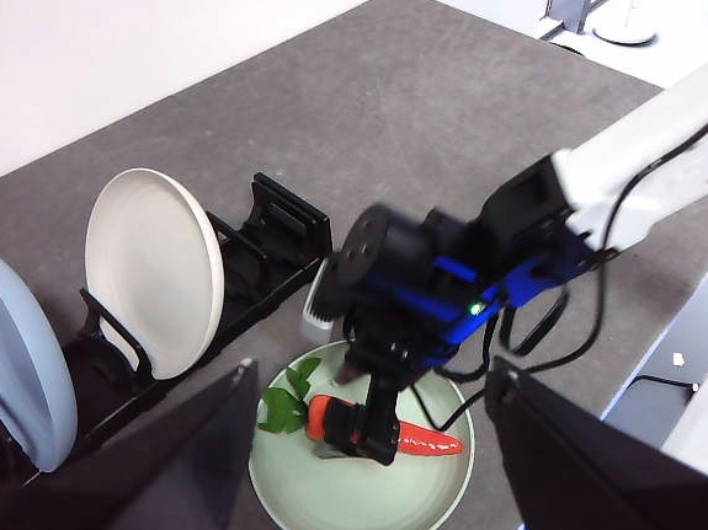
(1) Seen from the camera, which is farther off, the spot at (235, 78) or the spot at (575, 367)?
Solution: spot at (235, 78)
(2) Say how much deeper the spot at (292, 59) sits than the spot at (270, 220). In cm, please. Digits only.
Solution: 31.9
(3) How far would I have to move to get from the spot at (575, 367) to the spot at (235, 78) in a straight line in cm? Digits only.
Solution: 70.5
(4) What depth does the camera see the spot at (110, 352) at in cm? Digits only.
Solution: 57.4
